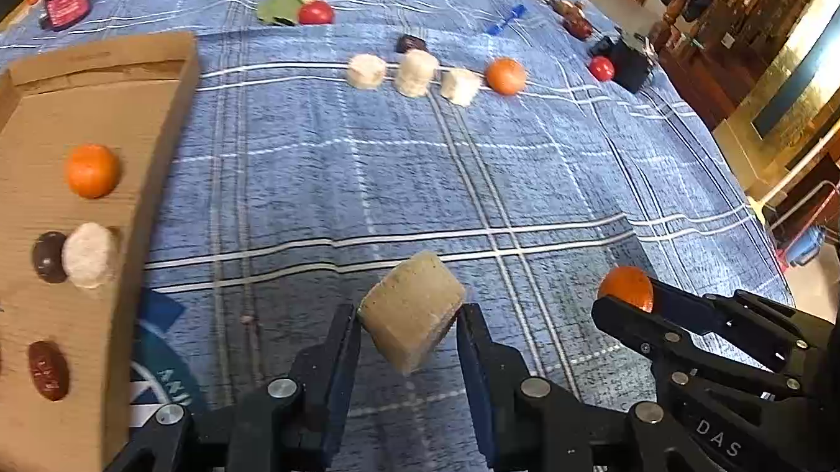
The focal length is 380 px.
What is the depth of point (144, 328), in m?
0.146
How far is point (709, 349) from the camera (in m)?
0.204
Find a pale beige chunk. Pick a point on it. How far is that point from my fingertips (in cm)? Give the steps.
Where the fingertips would meet: at (408, 313), depth: about 13.1 cm
Pale beige chunk: at (409, 310), depth: about 10.6 cm
Forward = object depth - fingertip depth = 10.6 - 13.1 = -2.5 cm
Right of the fingertips: about 0.0 cm
Down from the fingertips: about -0.7 cm
Straight-line distance = sqrt(forward^2 + right^2 + down^2) = sqrt((-2.5)^2 + 0.0^2 + (-0.7)^2) = 2.6 cm
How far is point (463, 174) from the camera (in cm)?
24.6
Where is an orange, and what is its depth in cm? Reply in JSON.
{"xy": [626, 282], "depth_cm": 16.7}
